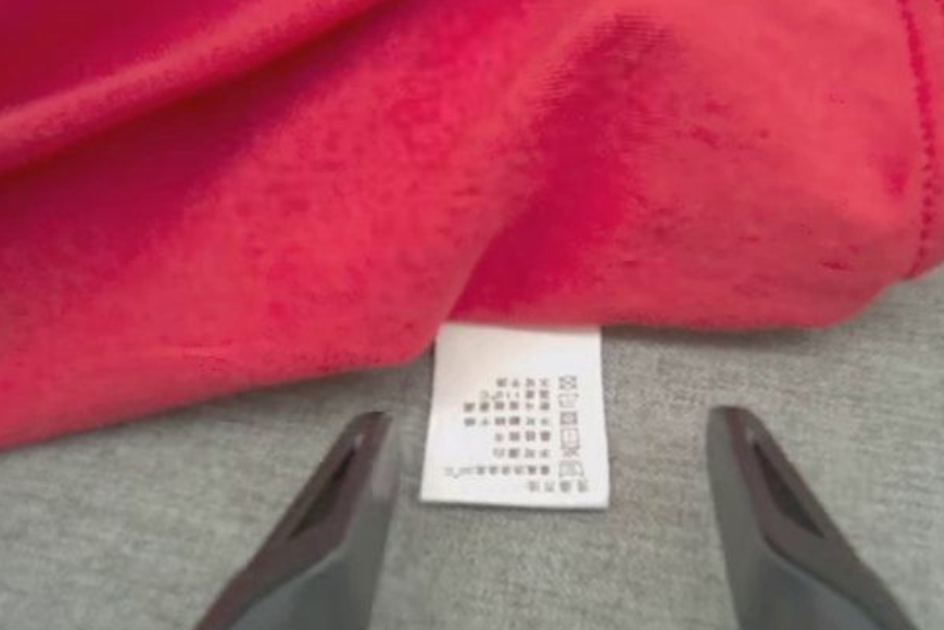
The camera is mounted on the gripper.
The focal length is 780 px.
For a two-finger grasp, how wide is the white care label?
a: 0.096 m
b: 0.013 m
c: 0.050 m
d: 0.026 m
d
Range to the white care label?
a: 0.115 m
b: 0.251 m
a
